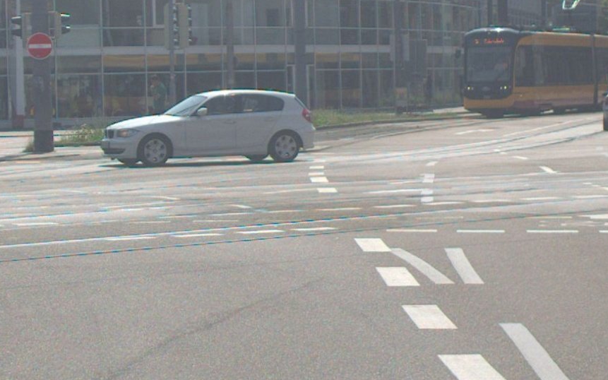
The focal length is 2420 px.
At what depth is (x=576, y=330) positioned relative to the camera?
15.7m

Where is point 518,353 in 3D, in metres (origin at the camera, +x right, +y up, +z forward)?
(1.27, -0.96, 14.46)

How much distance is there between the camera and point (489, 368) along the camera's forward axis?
13.7 metres

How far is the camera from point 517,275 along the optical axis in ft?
63.7

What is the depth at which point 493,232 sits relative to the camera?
78.4 feet

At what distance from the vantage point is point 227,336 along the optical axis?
15.4 metres

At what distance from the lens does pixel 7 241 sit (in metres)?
23.3

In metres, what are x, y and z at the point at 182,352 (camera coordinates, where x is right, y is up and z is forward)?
(-0.73, -0.96, 14.51)

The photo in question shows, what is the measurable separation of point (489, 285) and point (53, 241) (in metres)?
5.83

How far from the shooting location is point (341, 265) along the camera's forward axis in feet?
66.2

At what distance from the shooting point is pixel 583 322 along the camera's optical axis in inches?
634

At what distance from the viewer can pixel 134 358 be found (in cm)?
1406

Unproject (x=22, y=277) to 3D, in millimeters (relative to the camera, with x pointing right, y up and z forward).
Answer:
(-2231, -687, 19110)
